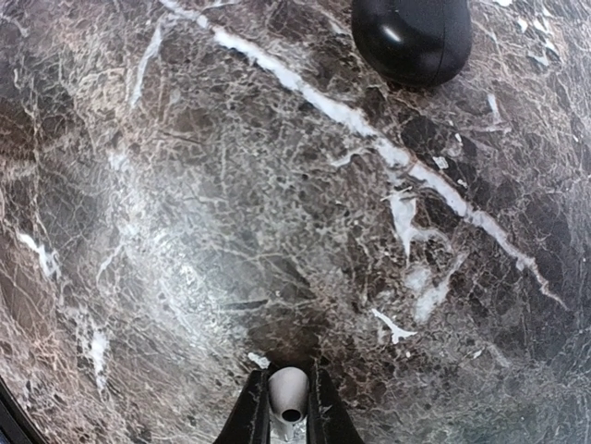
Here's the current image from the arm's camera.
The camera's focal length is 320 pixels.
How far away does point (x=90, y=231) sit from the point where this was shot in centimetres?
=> 10 cm
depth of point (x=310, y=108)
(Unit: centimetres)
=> 10 cm
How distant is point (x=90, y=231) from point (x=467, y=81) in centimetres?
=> 15 cm
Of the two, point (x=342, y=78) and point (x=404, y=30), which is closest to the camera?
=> point (x=404, y=30)
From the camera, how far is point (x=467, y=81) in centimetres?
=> 9 cm
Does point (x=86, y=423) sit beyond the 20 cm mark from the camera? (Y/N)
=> N
